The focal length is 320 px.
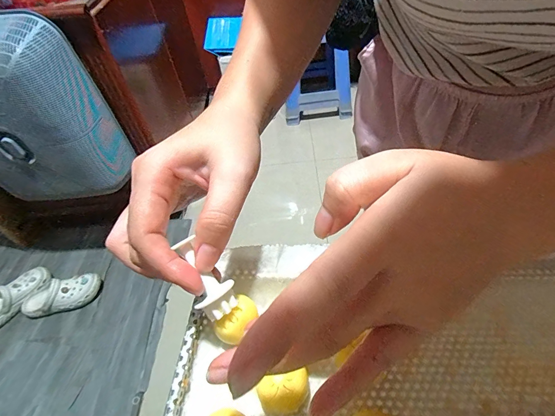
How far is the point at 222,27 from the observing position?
61.50 inches

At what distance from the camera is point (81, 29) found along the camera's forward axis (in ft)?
2.823

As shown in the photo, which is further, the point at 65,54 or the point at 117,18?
the point at 117,18

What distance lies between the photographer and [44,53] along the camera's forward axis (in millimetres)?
805

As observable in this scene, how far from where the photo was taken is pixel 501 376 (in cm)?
17.1

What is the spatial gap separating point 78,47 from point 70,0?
106mm

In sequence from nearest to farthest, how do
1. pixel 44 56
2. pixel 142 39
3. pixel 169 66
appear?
pixel 44 56 → pixel 142 39 → pixel 169 66

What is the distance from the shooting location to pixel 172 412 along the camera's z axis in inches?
6.78

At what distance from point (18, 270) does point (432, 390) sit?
5.242 feet

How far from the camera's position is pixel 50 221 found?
1329mm

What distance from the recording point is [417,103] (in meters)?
0.405

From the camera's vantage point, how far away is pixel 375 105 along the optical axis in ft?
1.511

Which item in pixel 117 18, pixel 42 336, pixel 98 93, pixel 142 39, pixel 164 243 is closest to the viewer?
pixel 164 243

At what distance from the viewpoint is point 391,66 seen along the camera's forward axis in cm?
41.2

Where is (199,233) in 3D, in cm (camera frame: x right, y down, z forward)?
(-4.3, 1.4, 18.1)

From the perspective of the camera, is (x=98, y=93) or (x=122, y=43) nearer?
(x=98, y=93)

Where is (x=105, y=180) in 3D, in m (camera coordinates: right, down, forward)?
(-0.549, -0.088, 1.060)

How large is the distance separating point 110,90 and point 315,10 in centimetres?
85.1

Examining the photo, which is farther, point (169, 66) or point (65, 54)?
point (169, 66)

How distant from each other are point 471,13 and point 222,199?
205mm

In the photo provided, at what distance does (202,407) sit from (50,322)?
1.219 metres

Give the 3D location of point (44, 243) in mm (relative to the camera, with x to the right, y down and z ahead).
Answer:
(-946, 143, 1365)

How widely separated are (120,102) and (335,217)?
41.59 inches
